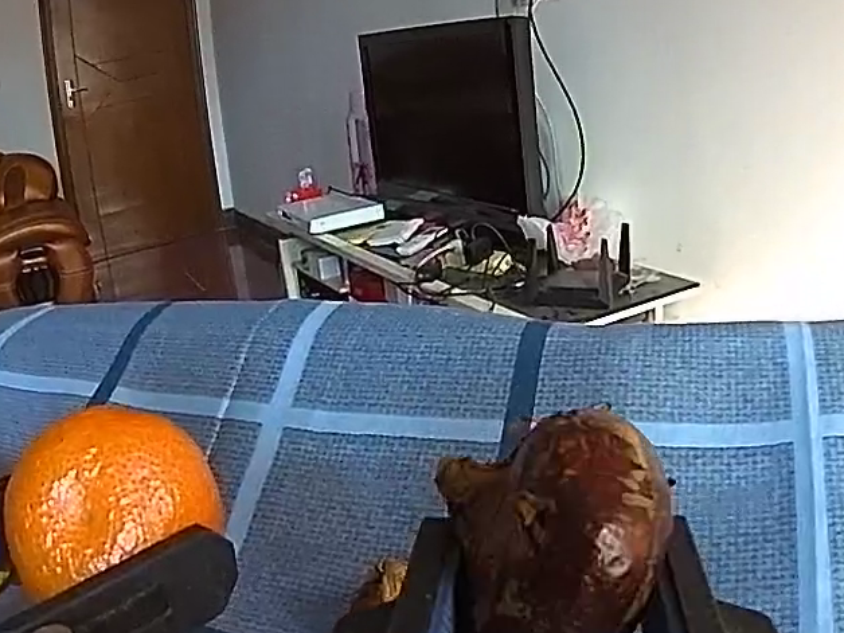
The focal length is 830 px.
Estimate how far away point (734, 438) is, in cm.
28.4
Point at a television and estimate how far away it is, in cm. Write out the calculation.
Location: (450, 92)
Endpoints: (442, 22), (459, 202)
Apparent size = √((459 − 442)² + (202 − 22)²) = 181 px
Physical size ≈ 43.2 cm
Distance from the camera = focal length × physical size / apparent size = 830 × 43.2 / 181 = 198.1 cm
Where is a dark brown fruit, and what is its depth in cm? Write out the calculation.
Location: (562, 528)
Endpoints: (462, 564), (668, 534)
Apparent size = √((668 − 462)² + (564 − 534)²) = 208 px
Physical size ≈ 2.7 cm
Distance from the camera = focal length × physical size / apparent size = 830 × 2.7 / 208 = 10.8 cm
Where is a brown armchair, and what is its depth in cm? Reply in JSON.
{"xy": [2, 200], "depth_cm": 316.1}
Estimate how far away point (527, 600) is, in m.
0.098
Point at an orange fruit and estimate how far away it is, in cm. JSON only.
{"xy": [106, 480], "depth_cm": 13.8}
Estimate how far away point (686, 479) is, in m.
0.279
